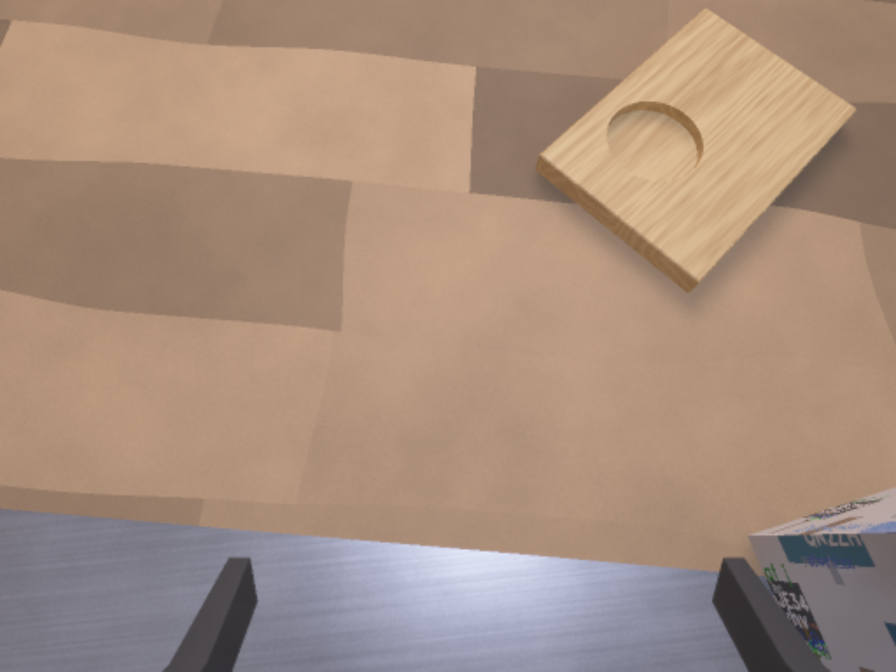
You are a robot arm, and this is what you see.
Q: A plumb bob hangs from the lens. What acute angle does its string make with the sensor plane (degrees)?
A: 70 deg
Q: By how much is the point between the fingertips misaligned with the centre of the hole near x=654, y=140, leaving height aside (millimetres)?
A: 156 mm
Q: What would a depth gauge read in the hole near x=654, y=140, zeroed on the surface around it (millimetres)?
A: 5 mm
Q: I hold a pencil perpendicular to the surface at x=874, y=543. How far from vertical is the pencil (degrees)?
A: 90 deg
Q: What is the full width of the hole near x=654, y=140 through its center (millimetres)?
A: 34 mm
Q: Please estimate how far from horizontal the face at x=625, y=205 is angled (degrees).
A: 0 deg
